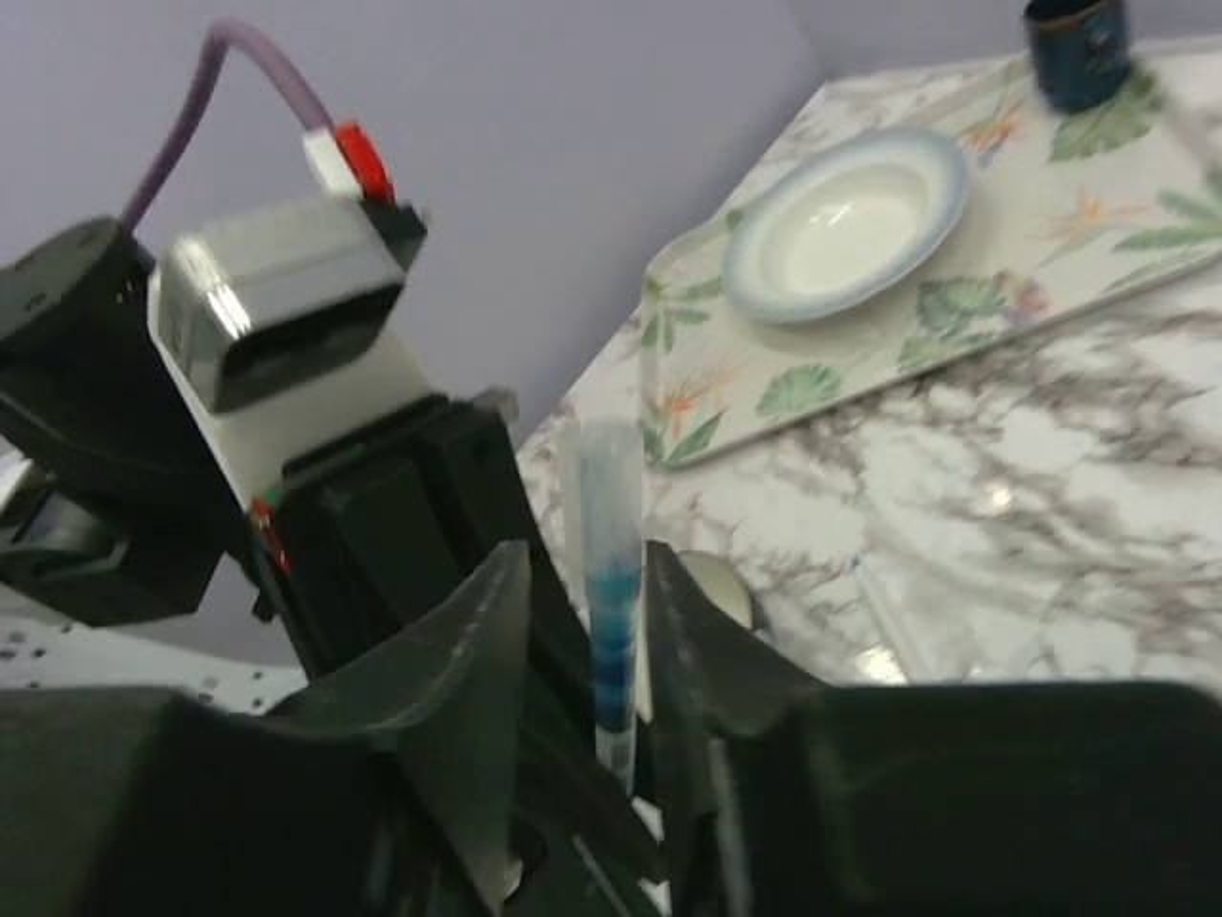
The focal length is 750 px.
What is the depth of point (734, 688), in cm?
7.7
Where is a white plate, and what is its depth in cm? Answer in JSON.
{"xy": [871, 205], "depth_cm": 63.5}
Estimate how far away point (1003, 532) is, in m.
0.437
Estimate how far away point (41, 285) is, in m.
0.196
